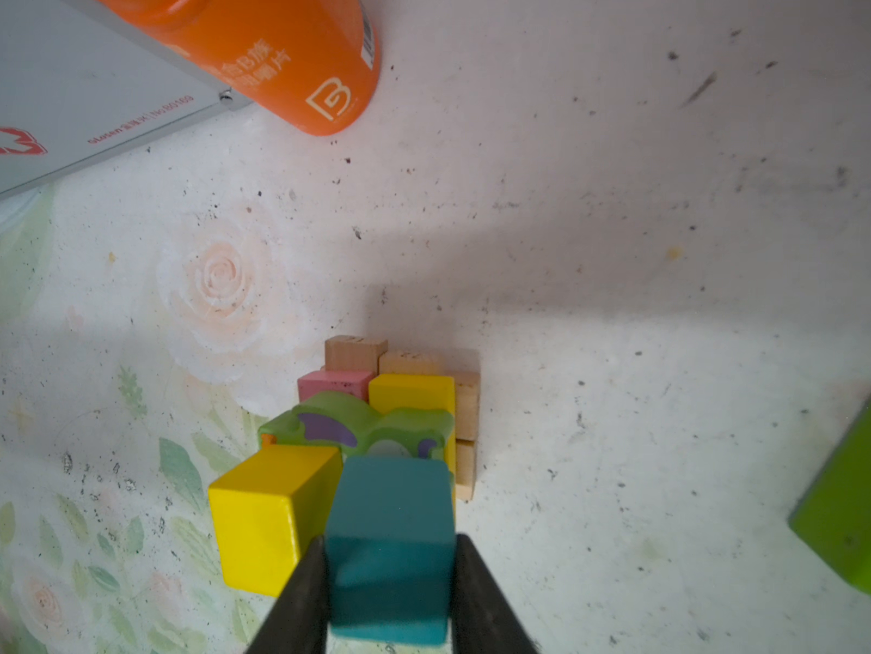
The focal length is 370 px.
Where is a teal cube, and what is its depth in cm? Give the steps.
Pixel: (390, 523)
Edges: (325, 545), (454, 554)
Size in pixels = sqrt((454 - 325)^2 + (554 - 545)^2) = 129 px
Physical size: about 2.9 cm
Distance from the camera = focal length * physical size / size in pixels = 370 * 2.9 / 129 = 8.3 cm
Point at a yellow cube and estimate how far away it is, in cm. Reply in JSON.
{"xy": [274, 496], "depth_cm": 9.7}
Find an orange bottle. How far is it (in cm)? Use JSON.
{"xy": [296, 53], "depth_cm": 11.5}
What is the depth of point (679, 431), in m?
0.143
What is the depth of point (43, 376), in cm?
28.0
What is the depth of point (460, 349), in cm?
16.6
